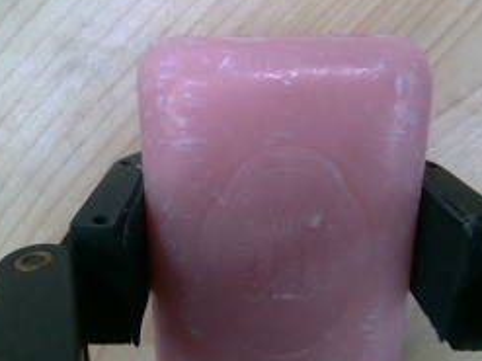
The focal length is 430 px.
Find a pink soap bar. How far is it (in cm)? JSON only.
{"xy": [285, 118], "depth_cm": 6.6}
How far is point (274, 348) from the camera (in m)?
0.08
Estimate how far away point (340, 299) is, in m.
0.07
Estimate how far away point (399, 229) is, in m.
0.07
